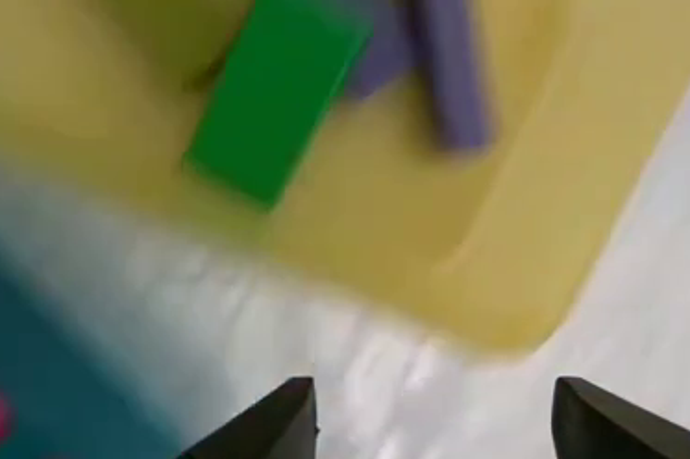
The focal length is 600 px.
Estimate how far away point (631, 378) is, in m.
0.24
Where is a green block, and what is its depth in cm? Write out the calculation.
Location: (296, 49)
Opposite edges: (227, 63), (324, 113)
Span in pixels = √((324 - 227)² + (113 - 63)²) = 109 px
Physical span ≈ 3.0 cm
Depth = focal length × physical span / span in pixels = 600 × 3.0 / 109 = 16.5 cm
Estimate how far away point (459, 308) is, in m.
0.22
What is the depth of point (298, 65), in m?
0.17
